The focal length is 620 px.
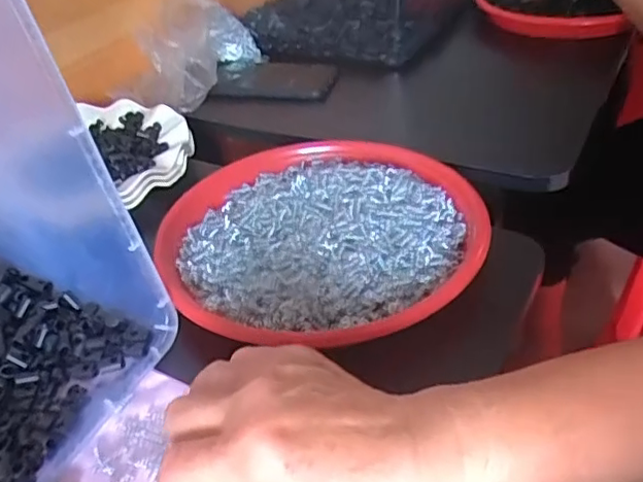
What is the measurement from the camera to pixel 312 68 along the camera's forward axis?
0.760m

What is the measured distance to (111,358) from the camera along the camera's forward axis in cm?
38.5

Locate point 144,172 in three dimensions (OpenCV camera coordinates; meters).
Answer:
(-0.149, -0.058, 0.522)

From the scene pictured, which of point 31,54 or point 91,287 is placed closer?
point 31,54

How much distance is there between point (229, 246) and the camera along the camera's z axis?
0.466 metres

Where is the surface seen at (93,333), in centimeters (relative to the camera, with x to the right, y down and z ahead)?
(-14.7, 5.9, 39.9)

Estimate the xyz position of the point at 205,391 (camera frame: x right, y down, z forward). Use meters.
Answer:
(-0.054, 0.070, 0.286)

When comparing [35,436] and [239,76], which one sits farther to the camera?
[239,76]

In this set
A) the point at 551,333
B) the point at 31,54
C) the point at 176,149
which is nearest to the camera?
the point at 31,54

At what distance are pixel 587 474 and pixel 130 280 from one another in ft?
0.925

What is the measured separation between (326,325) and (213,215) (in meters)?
0.158

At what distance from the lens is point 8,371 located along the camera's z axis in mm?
378

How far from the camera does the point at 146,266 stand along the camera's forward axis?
1.277 feet

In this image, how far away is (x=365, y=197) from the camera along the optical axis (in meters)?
0.472

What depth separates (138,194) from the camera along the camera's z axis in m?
0.514

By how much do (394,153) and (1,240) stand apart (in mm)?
309

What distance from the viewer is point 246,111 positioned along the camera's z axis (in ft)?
2.447

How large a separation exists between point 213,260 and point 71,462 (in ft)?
0.551

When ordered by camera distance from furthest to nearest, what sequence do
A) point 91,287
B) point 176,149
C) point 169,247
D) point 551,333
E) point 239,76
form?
point 551,333 > point 239,76 > point 176,149 > point 169,247 > point 91,287

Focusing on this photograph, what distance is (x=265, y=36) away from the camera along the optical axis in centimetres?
79.7

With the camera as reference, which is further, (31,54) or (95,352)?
(95,352)

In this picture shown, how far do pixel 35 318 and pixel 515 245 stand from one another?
0.339 meters

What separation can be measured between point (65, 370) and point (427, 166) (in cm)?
31.2
